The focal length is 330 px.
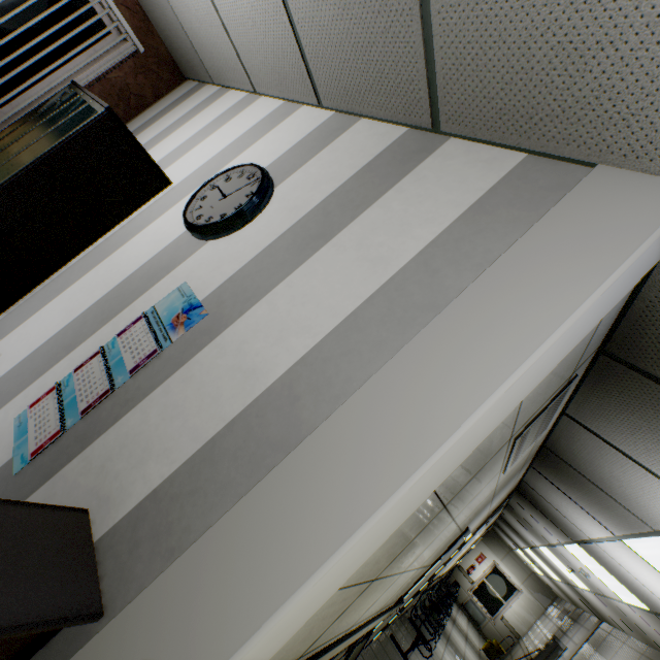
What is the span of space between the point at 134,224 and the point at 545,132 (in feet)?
8.03

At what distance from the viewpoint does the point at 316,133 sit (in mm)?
2102

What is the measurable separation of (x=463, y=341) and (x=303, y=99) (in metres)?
2.23

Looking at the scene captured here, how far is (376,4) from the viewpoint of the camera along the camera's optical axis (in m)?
1.39

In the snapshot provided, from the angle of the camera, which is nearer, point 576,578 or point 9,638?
point 9,638

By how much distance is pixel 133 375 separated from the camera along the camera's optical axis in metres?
1.47

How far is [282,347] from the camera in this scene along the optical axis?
126cm

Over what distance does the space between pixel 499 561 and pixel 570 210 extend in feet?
59.3

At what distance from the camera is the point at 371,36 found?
152cm

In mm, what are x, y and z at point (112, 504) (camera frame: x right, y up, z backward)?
(-754, -607, -1146)

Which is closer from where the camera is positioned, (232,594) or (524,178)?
(232,594)

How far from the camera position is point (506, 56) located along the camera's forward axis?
115cm

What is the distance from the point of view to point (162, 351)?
1.48m

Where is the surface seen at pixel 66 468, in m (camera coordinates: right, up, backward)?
(-1.05, -0.55, -1.31)

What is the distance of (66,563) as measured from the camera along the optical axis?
3.03 ft

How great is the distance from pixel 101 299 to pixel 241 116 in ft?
6.21

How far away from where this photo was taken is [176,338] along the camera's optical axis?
1.49 meters

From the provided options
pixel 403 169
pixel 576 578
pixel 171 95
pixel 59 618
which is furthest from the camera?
pixel 576 578

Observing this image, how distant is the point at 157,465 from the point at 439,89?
6.23 feet

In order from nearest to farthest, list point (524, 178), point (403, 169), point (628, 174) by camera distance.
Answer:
point (628, 174)
point (524, 178)
point (403, 169)

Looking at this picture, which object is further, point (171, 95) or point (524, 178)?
point (171, 95)

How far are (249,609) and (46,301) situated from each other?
2317mm

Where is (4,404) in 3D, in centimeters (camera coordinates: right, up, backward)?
(-168, -39, -170)
